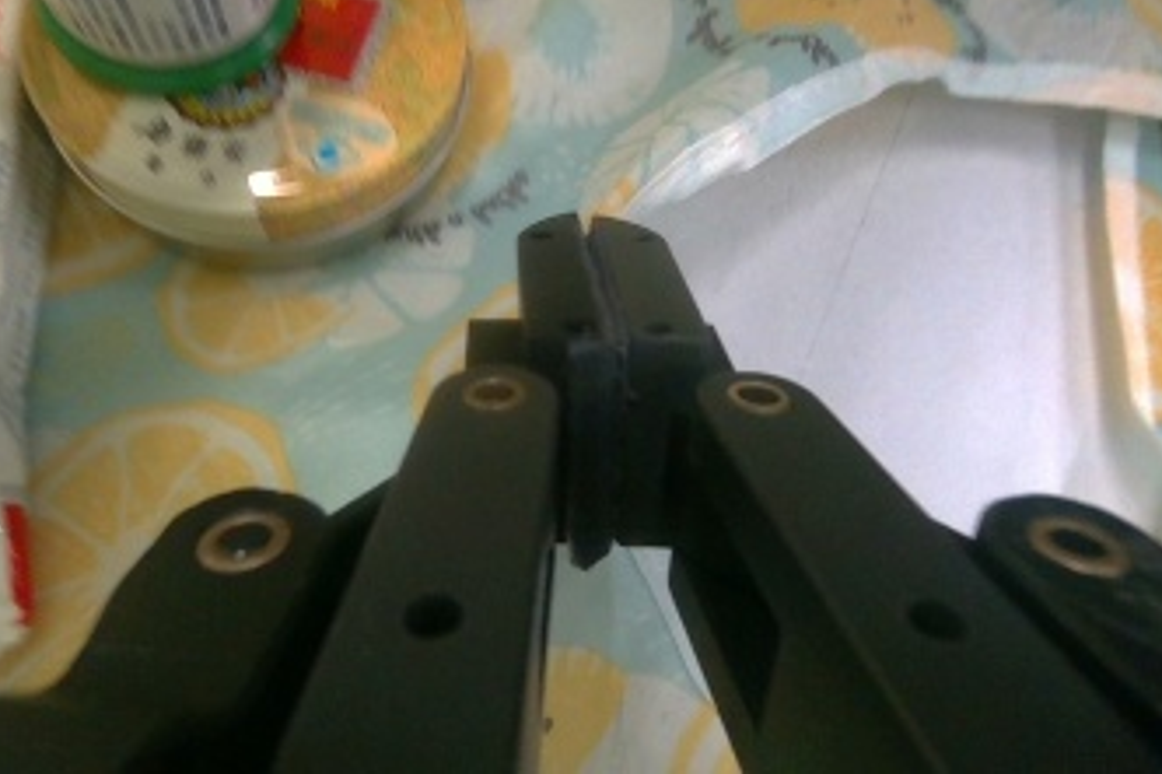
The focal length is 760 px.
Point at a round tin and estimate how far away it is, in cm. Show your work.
Pixel: (267, 169)
Endpoints: (74, 165), (467, 49)
Size in pixels = sqrt((467 - 74)^2 + (165 - 49)^2) = 410 px
Actual size: about 6.3 cm
Depth = focal length * actual size / size in pixels = 760 * 6.3 / 410 = 11.7 cm
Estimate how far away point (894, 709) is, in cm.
4.3
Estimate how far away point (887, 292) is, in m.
0.15
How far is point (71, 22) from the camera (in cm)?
10.8
